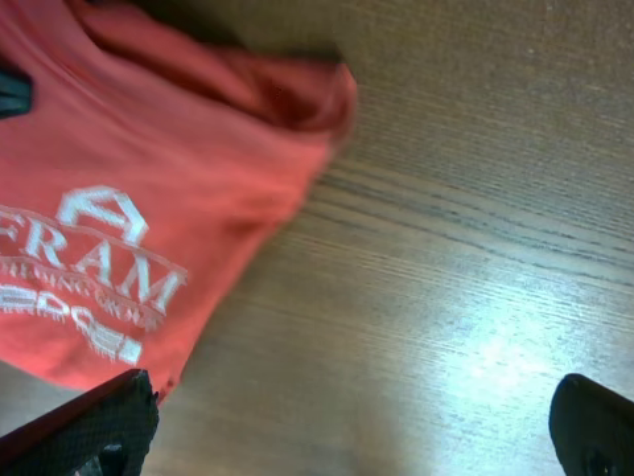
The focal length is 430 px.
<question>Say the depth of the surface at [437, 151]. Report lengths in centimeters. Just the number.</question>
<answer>21.5</answer>
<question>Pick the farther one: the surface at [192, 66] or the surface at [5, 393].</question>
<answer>surface at [5, 393]</answer>
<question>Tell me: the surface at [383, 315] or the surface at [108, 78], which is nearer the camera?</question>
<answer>surface at [108, 78]</answer>
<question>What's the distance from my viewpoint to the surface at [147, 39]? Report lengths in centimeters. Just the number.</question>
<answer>19.7</answer>
